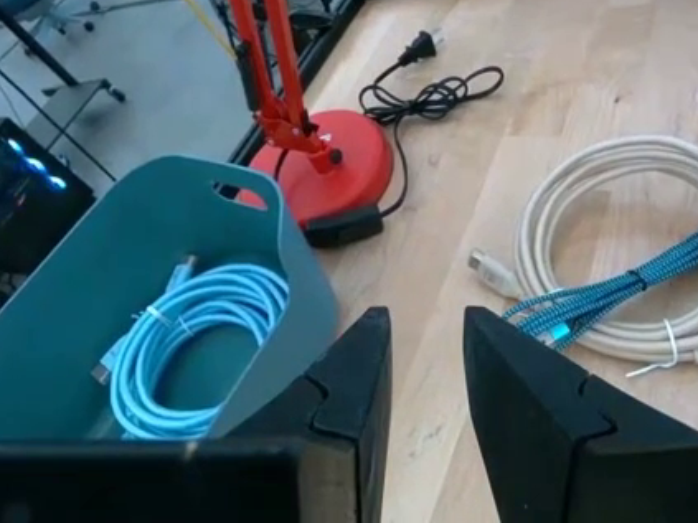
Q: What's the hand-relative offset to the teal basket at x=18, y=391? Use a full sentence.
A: To land the fingertips on the teal basket, translate the gripper 26.8 cm to the left, 18.4 cm down and 22.3 cm forward.
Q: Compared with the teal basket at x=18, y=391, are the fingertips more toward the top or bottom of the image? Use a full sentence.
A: The fingertips are closer to the top edge than the teal basket at x=18, y=391.
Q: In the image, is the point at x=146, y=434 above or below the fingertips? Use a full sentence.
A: In the image, the point at x=146, y=434 is below the fingertips.
